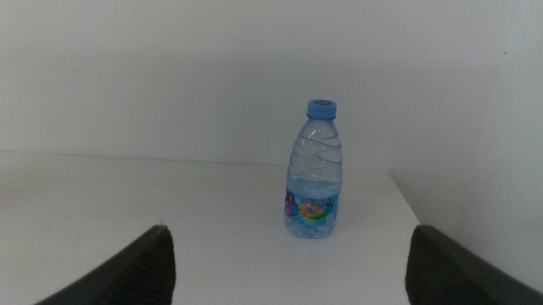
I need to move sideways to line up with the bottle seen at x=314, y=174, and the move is 4 cm right.
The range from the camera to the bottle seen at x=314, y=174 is 44 cm.
